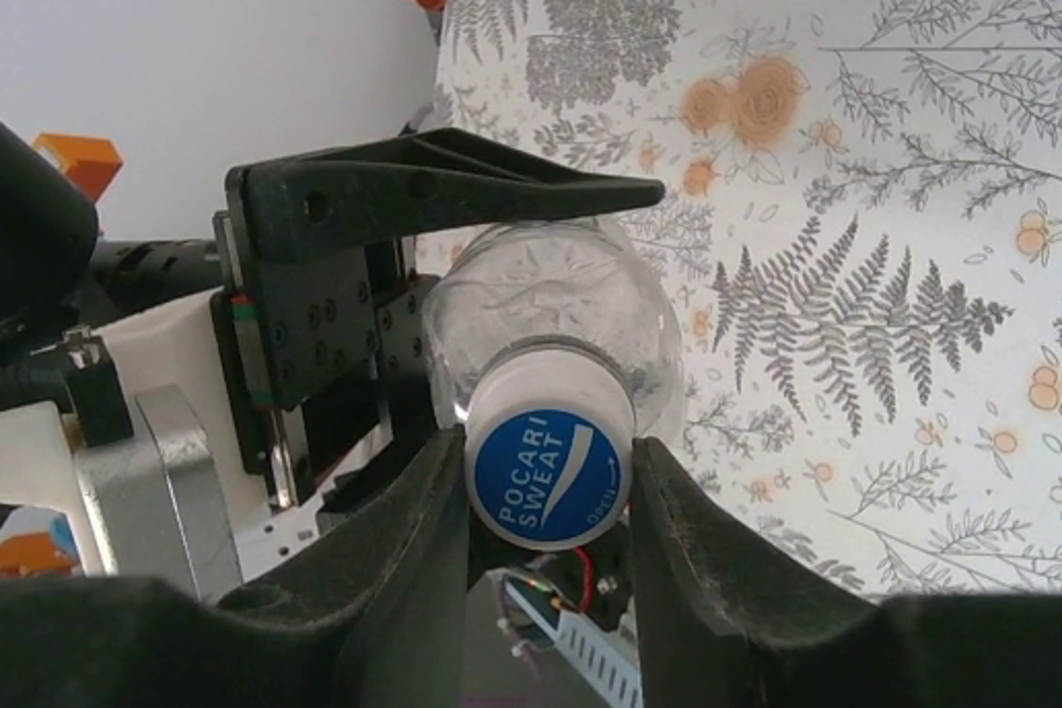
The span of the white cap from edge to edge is 0.027 metres.
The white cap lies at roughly 0.133 metres from the camera.
